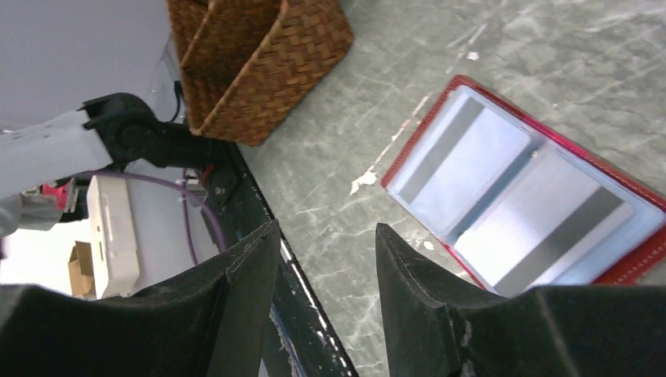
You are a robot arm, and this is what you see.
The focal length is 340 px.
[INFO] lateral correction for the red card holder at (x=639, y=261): right
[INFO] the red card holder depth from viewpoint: 17.4 cm
